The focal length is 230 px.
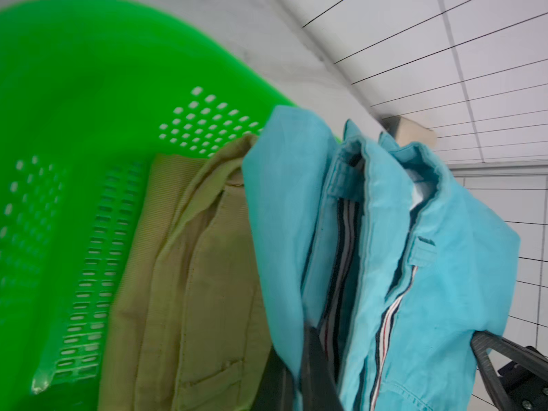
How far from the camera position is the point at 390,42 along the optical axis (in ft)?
0.940

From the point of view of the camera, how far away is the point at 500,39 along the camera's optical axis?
10.20 inches

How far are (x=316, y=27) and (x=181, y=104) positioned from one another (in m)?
0.241

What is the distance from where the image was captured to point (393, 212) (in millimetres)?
83

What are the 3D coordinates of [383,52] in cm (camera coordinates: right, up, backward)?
(14.9, 19.5, -30.5)

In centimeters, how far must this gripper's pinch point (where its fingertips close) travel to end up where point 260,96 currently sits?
12.2

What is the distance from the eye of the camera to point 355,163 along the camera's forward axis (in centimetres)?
9.0

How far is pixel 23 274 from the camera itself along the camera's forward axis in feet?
0.441

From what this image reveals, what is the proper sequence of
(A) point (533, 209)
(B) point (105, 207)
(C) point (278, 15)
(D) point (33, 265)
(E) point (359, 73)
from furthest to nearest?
1. (A) point (533, 209)
2. (E) point (359, 73)
3. (C) point (278, 15)
4. (B) point (105, 207)
5. (D) point (33, 265)

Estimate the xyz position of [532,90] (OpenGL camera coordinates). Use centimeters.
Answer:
(39.3, 16.5, -33.0)

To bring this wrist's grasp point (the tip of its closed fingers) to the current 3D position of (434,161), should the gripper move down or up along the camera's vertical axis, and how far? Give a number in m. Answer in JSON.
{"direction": "up", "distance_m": 0.069}

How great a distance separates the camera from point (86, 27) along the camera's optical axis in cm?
8.5

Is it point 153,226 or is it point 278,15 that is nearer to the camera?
point 153,226

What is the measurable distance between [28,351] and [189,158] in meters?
0.146

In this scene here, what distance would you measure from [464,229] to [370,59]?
26.8 centimetres

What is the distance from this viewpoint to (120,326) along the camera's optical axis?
16.1cm

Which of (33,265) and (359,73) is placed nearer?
(33,265)

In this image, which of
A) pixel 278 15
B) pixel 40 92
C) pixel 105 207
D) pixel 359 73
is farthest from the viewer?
pixel 359 73

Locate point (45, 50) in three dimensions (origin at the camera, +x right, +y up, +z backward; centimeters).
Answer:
(-8.1, 5.1, -8.5)

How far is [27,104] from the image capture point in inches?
3.71

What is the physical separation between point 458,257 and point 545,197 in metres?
0.651

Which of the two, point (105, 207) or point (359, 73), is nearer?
point (105, 207)

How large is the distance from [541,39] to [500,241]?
0.247 metres

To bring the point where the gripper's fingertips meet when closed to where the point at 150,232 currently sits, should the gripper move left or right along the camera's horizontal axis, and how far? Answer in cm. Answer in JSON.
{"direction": "left", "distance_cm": 9.3}

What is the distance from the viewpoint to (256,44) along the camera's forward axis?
0.242m

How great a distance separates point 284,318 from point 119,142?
0.498 ft

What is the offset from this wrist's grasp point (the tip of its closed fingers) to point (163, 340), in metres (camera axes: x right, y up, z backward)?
(-0.083, -0.040, -0.073)
